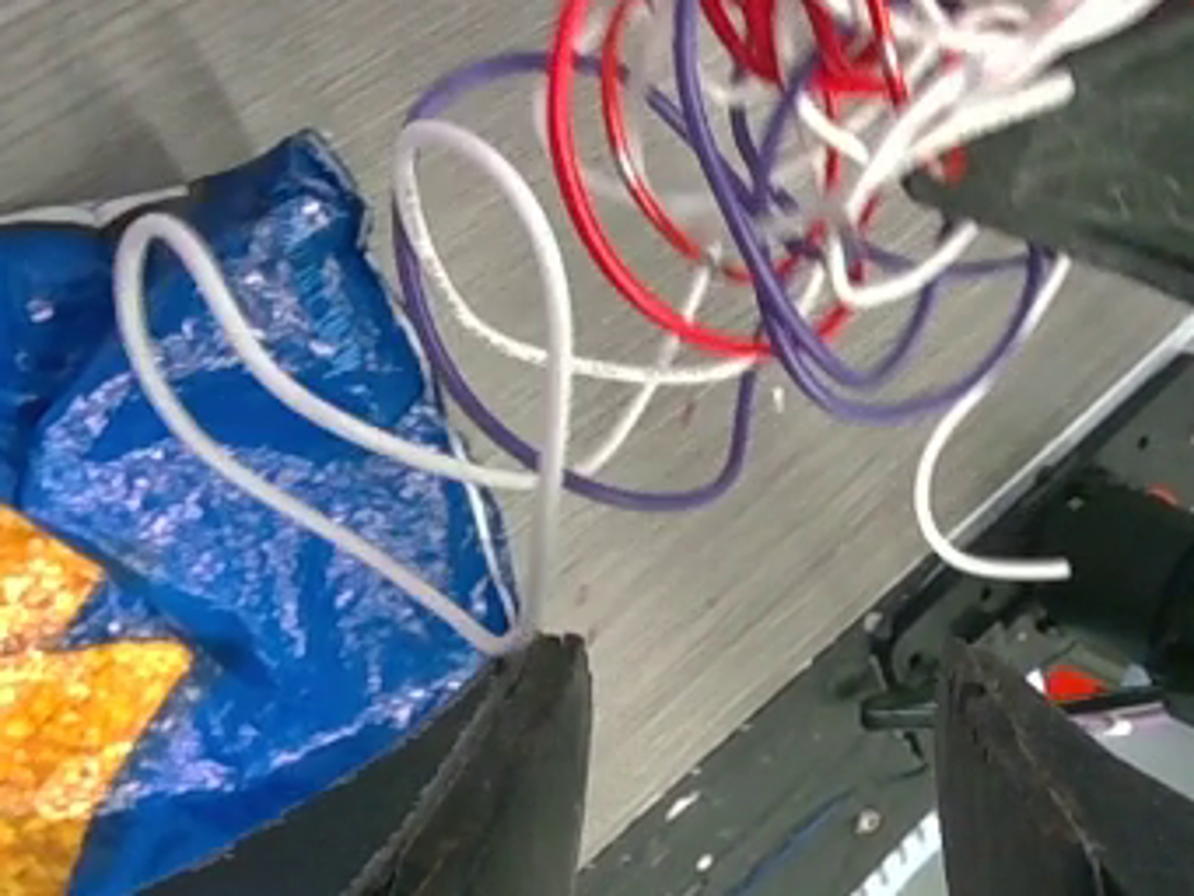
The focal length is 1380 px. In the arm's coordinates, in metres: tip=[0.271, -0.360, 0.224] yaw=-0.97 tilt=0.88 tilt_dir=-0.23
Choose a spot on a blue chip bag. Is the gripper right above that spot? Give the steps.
Blue chip bag: at (1, 666)
Where the gripper would land: (198, 377)
Offset right in the image ~ -0.039 m
Offset up in the image ~ -0.057 m
Image right, in the arm's axes = (cos(yaw), sin(yaw)) = (cos(-0.97), sin(-0.97)) = (0.565, -0.825)
Image up, in the arm's axes = (-sin(yaw), cos(yaw)) = (0.825, 0.565)
Move = offset right * image right + offset up * image up = -0.039 * (0.565, -0.825) + (-0.057) * (0.825, 0.565) = (-0.069, 0.000) m
Target = tip + move = (0.271, -0.360) + (-0.069, 0.000) = (0.202, -0.360) m
Distance to move = sqrt((-0.069)**2 + 0.000**2) = 0.069 m
Lined up (within 0.02 m)? 0.069 >= 0.02, so no
